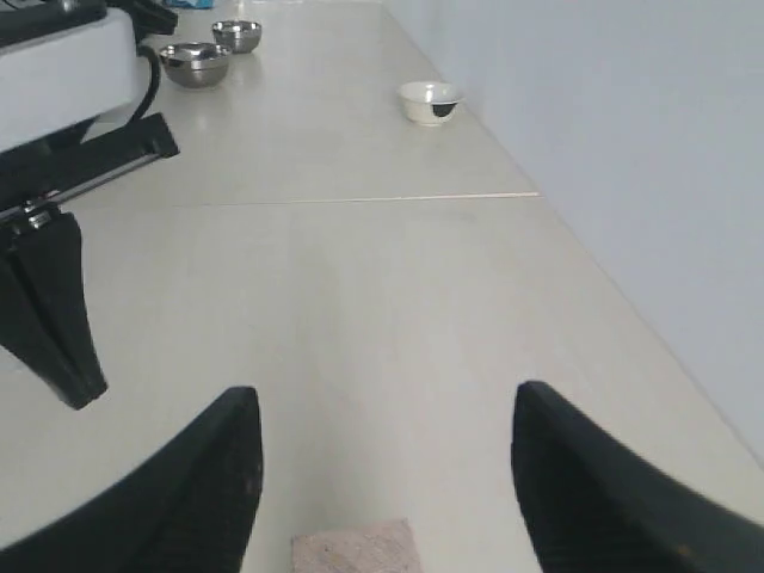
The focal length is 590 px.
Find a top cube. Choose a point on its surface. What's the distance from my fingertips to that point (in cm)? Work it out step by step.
Where the fingertips would meet: pixel (387, 429), depth ≈ 12.0 cm
Top cube: pixel (355, 550), depth ≈ 18.8 cm
Forward = object depth − fingertip depth = 18.8 − 12.0 = 6.8 cm
Right of the fingertips ≈ -0.9 cm
Down from the fingertips ≈ 5.7 cm
Straight-line distance = √(forward² + right² + down²) = √(6.8² + (-0.9)² + 5.7²) = 8.9 cm
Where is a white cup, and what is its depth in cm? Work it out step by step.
Position in the image: (430, 100)
Edge pixels: (402, 103), (458, 103)
Size in the image = 458 − 402 = 56 px
Physical size ≈ 10.7 cm
Distance = focal length × physical size / size in the image = 590 × 10.7 / 56 = 112.7 cm
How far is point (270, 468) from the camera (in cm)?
47.8
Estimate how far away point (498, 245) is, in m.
0.776
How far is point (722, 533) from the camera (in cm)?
6.7
